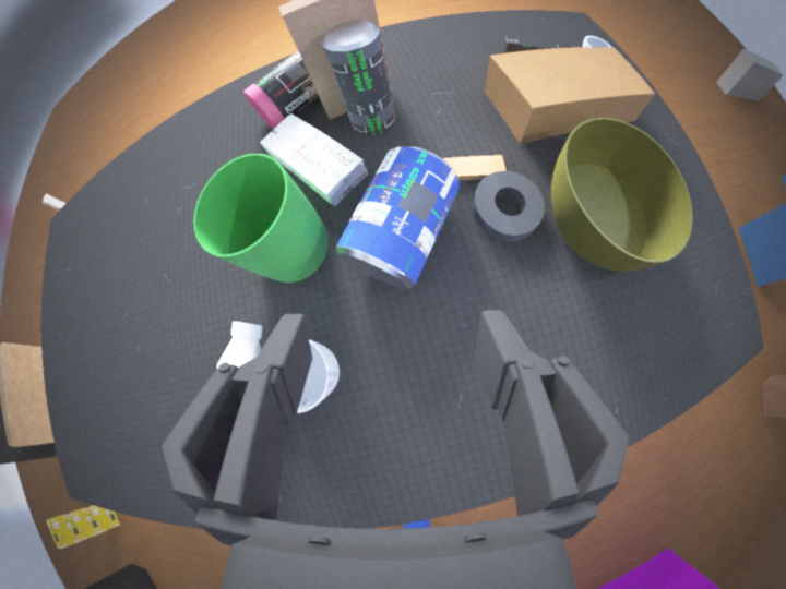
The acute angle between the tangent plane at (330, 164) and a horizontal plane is 0°.
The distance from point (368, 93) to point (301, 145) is 9.5 centimetres.
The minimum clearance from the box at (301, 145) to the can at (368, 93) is 3.4 centimetres.
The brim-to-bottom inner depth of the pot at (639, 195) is 7.0 centimetres.
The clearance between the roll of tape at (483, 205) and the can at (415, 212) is 1.9 centimetres.
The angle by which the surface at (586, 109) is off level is 90°.
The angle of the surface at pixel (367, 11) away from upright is 0°.
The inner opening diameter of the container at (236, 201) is 8.5 centimetres.
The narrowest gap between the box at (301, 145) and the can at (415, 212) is 2.8 centimetres.
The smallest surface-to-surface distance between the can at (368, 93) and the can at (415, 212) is 6.3 centimetres.
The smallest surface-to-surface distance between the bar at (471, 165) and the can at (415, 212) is 1.6 centimetres.
